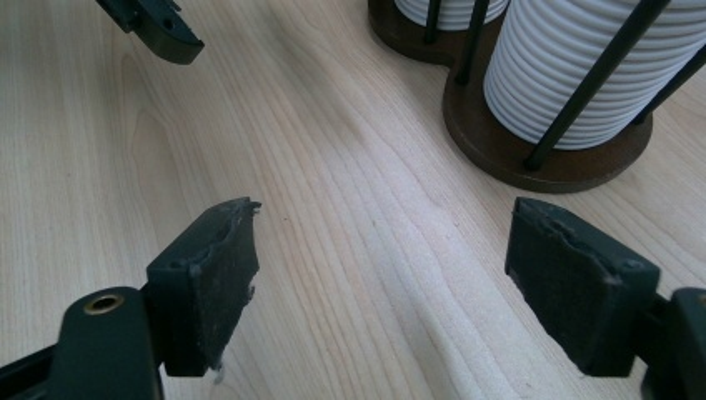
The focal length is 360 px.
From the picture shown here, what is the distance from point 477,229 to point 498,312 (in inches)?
1.58

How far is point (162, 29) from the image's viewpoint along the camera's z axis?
157mm

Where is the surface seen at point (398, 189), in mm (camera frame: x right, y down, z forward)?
(25, -5, 192)

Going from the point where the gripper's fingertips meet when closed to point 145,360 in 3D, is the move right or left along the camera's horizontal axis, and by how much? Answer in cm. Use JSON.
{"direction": "left", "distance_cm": 3.9}

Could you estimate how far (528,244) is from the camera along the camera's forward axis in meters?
0.09

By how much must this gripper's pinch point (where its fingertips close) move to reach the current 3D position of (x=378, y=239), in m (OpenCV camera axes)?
(0.004, 0.013, 0.067)

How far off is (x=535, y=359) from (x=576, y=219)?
0.10 m

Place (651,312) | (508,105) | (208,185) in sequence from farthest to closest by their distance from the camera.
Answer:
(208,185)
(508,105)
(651,312)

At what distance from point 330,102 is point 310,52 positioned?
4.7 centimetres

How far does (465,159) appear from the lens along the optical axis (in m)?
0.20

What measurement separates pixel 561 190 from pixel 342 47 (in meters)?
0.16

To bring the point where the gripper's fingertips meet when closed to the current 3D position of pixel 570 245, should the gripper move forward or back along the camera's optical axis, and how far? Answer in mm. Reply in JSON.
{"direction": "back", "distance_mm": 39}

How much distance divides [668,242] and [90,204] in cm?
29.8

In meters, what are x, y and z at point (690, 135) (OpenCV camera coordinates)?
(0.182, -0.034, 0.194)

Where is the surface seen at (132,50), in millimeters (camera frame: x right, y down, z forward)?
(-158, -107, 258)

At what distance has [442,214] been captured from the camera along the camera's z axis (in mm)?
183

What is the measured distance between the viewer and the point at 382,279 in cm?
17.0

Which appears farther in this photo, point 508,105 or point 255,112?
point 255,112

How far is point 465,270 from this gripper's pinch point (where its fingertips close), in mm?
77

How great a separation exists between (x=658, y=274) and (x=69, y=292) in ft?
0.75

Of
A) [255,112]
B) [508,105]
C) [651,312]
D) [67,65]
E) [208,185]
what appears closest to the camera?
[651,312]

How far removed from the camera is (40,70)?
25.6 cm

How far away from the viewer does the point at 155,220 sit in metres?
0.19

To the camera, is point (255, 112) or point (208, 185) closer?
point (208, 185)

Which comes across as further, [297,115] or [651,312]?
[297,115]

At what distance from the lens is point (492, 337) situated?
0.510 feet

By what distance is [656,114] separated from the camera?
0.660ft
